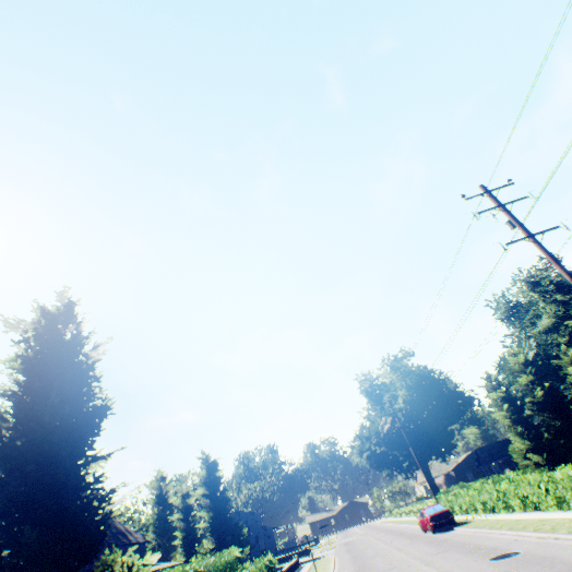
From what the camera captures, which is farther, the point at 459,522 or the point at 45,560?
the point at 459,522

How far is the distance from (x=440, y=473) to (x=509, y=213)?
70871 millimetres

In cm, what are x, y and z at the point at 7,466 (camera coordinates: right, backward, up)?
(-642, -728, -418)

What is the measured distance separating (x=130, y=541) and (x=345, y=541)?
27.4 metres

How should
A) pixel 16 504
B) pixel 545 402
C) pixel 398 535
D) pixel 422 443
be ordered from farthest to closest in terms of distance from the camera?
pixel 422 443 → pixel 545 402 → pixel 398 535 → pixel 16 504

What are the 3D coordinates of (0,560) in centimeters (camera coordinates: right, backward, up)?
(-554, -599, -534)

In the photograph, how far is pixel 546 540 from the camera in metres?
13.2

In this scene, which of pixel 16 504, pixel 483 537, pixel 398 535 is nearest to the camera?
pixel 16 504

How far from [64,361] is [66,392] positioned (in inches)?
34.9

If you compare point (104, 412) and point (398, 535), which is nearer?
point (104, 412)

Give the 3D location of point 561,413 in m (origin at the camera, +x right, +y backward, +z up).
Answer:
(30.06, -39.89, -14.31)

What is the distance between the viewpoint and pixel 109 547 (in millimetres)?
35159

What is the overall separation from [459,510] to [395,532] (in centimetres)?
786

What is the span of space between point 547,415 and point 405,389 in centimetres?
1811

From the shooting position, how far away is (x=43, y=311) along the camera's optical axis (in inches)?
379

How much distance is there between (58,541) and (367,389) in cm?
5959

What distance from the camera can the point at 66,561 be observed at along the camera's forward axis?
6878 mm

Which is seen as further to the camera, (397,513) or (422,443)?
(397,513)

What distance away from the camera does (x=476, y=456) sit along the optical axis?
54.2 m

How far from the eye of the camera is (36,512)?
7.09 m

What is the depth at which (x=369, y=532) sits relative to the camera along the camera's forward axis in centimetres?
4932

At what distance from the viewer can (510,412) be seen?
40.2 metres

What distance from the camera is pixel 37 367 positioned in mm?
8823
